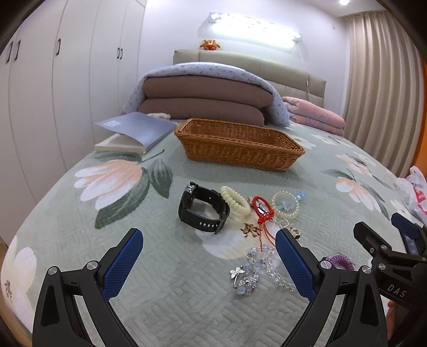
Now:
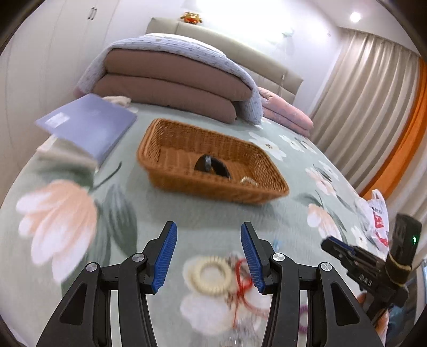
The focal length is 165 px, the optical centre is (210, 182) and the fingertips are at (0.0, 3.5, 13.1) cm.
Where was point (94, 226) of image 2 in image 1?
[138, 178]
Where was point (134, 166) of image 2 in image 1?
[175, 150]
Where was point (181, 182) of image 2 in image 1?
[209, 148]
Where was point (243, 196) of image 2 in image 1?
[264, 159]
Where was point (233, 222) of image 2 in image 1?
[256, 179]
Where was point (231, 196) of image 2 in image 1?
[254, 161]
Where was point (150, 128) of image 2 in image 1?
[185, 122]
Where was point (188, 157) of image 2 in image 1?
[217, 137]
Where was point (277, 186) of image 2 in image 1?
[294, 149]
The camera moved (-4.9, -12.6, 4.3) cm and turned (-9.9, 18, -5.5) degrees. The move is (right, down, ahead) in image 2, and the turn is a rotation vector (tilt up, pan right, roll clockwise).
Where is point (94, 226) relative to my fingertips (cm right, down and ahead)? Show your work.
Match in image 1: (138, 178)
Lens distortion: too large to triangulate
Depth by eye: about 17.7 cm
Right of the camera: about -15.7 cm
Down from the camera: about 5.9 cm
From the fingertips = (right, down, depth) - fingertips = (-15.7, 5.9, 17.7) - (0.0, 3.5, 13.1) = (-15.7, 2.4, 4.6) cm
Is that point where the fingertips would close? no
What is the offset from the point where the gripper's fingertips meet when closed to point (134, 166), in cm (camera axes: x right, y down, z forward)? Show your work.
Match in image 1: (175, 150)
Lens distortion: small
With the camera's turn undone = (175, 150) rotated by (9.9, -18, 5.5) degrees = (116, 106)
Disparity in y = 106 - 166 = -60 px
Pixels from centre = 106 - 182 = -76 px
Depth = (focal length * move down - pixels from centre * move ahead) / disparity = (165 * (-12.6) - (-76) * 4.3) / (-60) = (-2079 - (-326.8)) / (-60) = -1752.2 / (-60) = 29.2 cm
Right of the camera: about -14.4 cm
Down from the camera: about -3.2 cm
From the fingertips = (right, down, depth) - fingertips = (-14.4, -3.2, 29.2) - (0.0, 3.5, 13.1) = (-14.4, -6.7, 16.1) cm
Is that point where the fingertips would close? no
